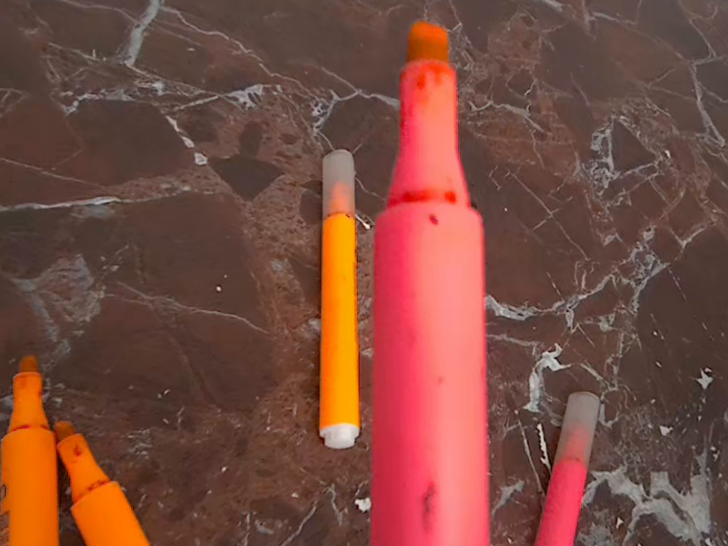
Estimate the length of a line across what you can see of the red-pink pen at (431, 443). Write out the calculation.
True span ≈ 1.3 cm
Edges: (372, 443), (487, 443)
Span in the image = 487 − 372 = 115 px
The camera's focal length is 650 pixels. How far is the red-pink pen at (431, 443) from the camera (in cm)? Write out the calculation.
Depth = focal length × true span / span in the image = 650 × 1.3 / 115 = 7.3 cm
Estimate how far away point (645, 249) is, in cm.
39.9
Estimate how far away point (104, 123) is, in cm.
27.8
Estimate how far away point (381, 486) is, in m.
0.075
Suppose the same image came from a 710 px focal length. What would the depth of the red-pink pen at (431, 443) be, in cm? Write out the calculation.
Depth = focal length × true span / span in the image = 710 × 1.3 / 115 = 8.0 cm
